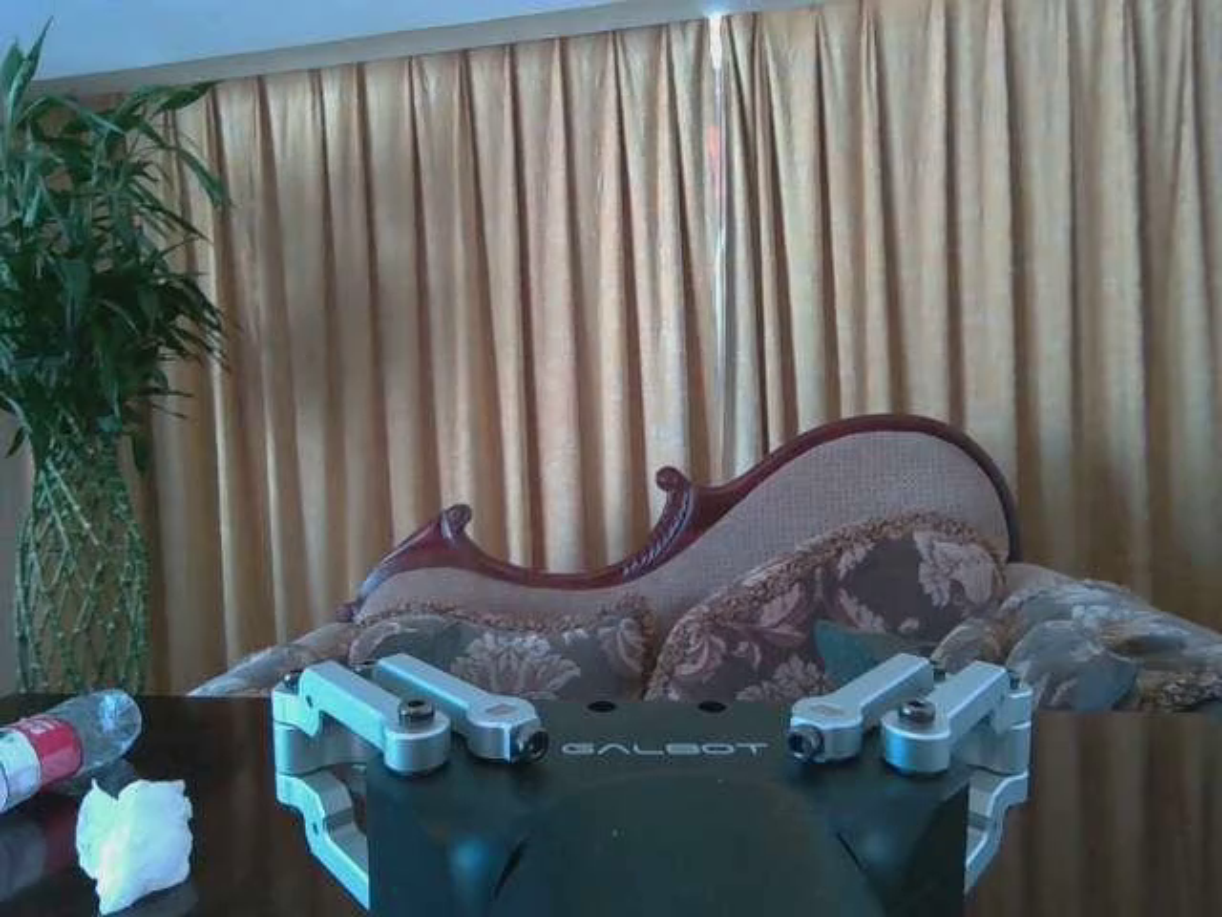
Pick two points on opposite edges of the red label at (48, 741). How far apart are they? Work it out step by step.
True size ≈ 5.3 cm
Opposite edges: (35, 716), (68, 777)
Size in the image = √((68 − 35)² + (777 − 716)²) = 69 px
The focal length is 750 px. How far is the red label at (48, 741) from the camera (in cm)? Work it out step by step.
Depth = focal length × true size ÷ size in the image = 750 × 5.3 ÷ 69 = 57.6 cm
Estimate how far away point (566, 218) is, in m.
2.43
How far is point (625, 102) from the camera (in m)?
2.39
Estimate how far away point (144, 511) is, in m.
2.67
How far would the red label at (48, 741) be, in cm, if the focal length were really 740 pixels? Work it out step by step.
Depth = focal length × true size ÷ size in the image = 740 × 5.3 ÷ 69 = 56.8 cm
